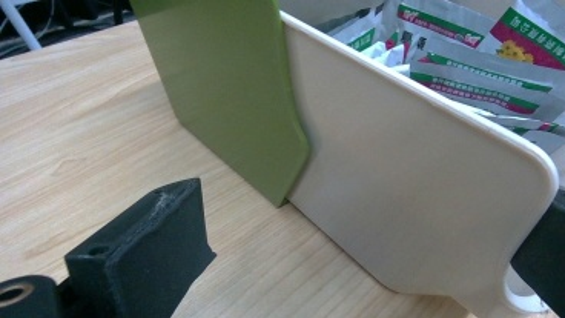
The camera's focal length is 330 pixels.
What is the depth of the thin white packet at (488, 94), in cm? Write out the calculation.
Physical span ≈ 7.4 cm
Endpoints: (410, 72), (559, 114)
Span in pixels = √((559 − 410)² + (114 − 72)²) = 155 px
Distance from the camera = focal length × physical span / span in pixels = 330 × 7.4 / 155 = 15.8 cm
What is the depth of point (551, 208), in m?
0.072
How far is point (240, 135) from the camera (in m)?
0.179
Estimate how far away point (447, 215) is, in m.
0.094
